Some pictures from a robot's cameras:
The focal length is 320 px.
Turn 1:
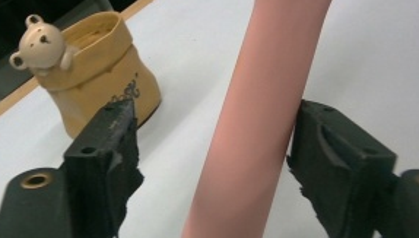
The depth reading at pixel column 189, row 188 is 19.5 centimetres.
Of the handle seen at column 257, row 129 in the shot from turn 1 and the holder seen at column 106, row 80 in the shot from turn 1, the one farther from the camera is the holder.
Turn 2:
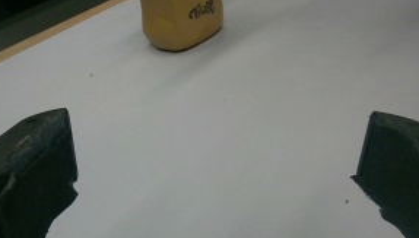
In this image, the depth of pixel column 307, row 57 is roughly 27.3 centimetres.
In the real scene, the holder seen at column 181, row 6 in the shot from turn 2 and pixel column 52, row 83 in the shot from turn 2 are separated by 14.8 centimetres, point to point.
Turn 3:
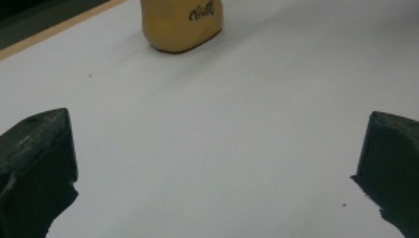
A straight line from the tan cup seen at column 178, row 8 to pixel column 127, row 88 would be 8.6 centimetres long.
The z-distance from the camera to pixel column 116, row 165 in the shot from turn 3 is 20.3 centimetres.
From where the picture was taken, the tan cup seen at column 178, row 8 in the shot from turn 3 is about 28.9 centimetres away.
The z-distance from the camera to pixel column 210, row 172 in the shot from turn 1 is 11.3 centimetres.
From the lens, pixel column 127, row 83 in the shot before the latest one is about 28.3 centimetres away.
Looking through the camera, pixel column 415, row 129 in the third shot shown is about 7.9 centimetres away.
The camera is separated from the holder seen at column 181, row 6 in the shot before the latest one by 28.9 centimetres.
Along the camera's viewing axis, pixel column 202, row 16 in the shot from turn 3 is 30.4 centimetres out.
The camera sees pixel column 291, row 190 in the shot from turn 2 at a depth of 17.0 centimetres.
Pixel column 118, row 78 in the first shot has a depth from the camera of 22.8 centimetres.
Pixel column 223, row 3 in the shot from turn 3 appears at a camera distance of 40.6 centimetres.
